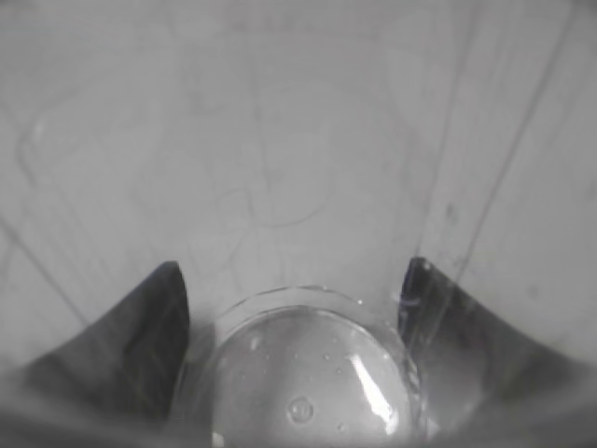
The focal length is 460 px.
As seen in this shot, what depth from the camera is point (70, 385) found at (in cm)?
6.9

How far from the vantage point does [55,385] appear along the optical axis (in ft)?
0.227

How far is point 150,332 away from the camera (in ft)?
0.301
